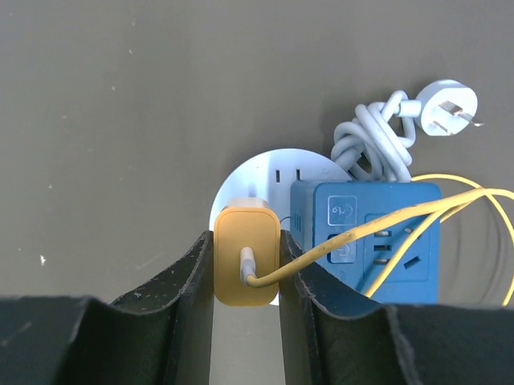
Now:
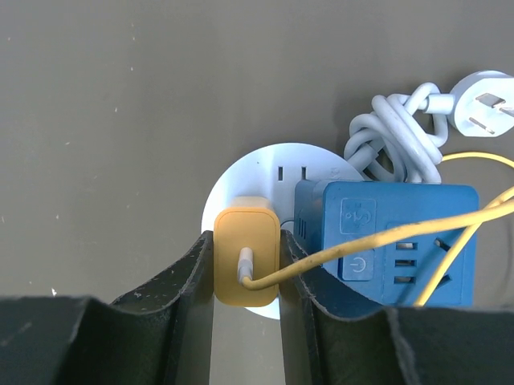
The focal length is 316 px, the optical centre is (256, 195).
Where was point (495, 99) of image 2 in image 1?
[454, 106]
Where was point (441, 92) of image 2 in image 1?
[409, 98]
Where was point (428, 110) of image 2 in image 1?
[400, 114]
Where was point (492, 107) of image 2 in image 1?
[452, 114]
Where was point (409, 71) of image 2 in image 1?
[383, 82]
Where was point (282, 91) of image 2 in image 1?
[274, 100]
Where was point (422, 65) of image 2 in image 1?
[393, 77]
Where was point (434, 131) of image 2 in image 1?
[403, 133]
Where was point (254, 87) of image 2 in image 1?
[249, 97]
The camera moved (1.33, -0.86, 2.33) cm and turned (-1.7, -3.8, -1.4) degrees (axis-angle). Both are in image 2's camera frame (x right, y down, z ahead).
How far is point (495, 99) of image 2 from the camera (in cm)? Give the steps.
In image 1: (454, 106)
Lens distortion: small
With the camera's turn undone = (454, 106) rotated by (1.7, 3.8, 1.4) degrees = (489, 97)
Disparity in x = 489 - 495 = -6 px, too small to triangulate
Estimated depth ≈ 17.7 cm
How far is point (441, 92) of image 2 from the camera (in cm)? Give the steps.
In image 1: (409, 98)
Lens distortion: small
With the camera's turn undone = (409, 98) rotated by (1.7, 3.8, 1.4) degrees = (440, 88)
Disparity in y = 88 - 92 = -4 px, too small to triangulate
Estimated depth ≈ 19.8 cm
